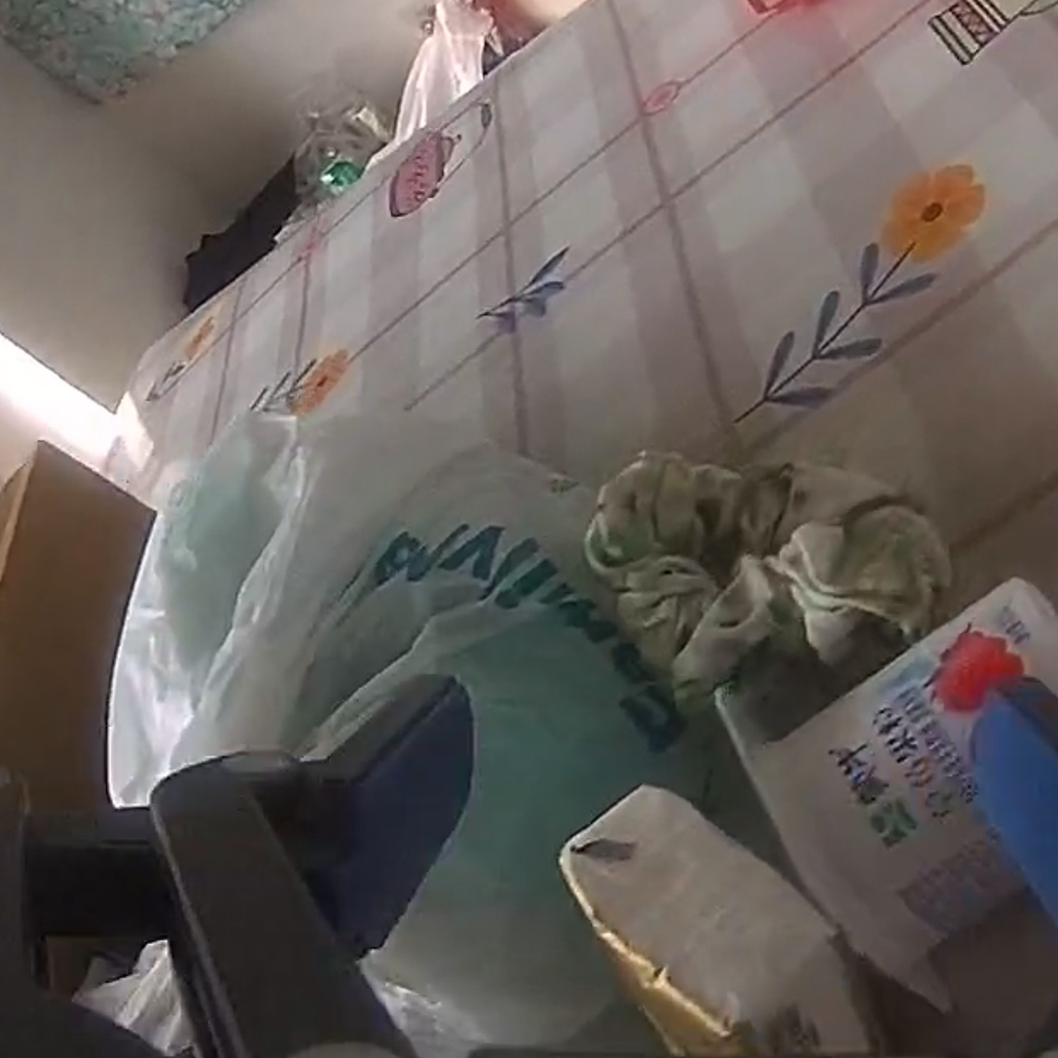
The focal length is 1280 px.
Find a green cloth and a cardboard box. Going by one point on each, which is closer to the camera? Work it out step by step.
Green cloth: at (722, 560), depth ≈ 27.7 cm
Cardboard box: at (31, 591), depth ≈ 41.2 cm
Depths: 27.7 < 41.2
Closer to the camera: green cloth
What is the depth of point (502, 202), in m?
0.57
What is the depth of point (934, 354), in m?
0.33
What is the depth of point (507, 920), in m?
0.23
